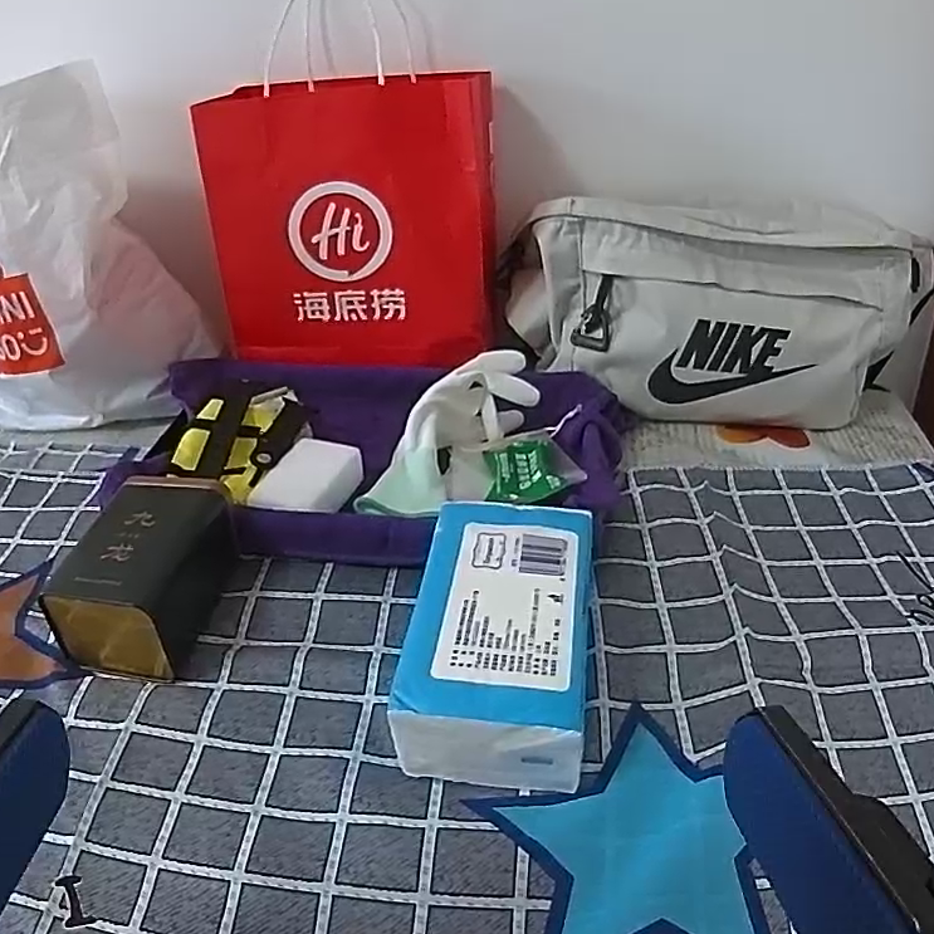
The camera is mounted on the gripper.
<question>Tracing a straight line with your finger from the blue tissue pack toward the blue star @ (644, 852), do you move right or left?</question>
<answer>Right</answer>
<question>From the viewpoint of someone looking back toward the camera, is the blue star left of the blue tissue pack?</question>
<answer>Yes</answer>
